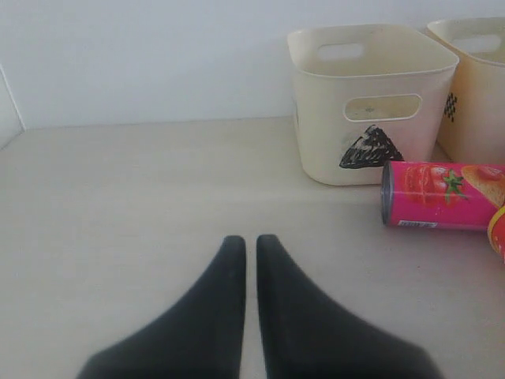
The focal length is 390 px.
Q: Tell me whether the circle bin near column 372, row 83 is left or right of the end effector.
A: Right.
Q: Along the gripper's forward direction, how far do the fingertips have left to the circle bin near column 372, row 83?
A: 0.30m.
